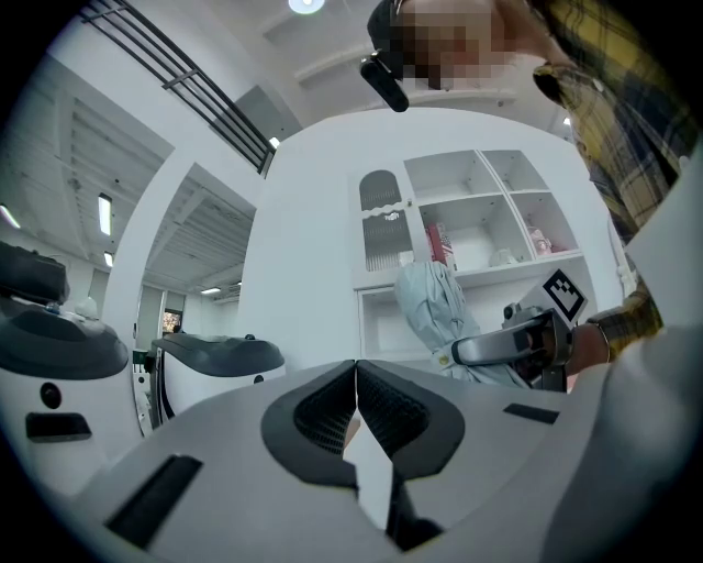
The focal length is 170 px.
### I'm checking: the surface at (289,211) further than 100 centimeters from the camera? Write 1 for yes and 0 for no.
1

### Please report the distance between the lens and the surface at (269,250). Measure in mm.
1261 millimeters

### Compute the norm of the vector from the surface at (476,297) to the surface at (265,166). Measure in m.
2.709 meters

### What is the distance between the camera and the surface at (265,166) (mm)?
1873 millimeters

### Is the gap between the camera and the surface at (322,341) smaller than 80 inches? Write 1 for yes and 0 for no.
1

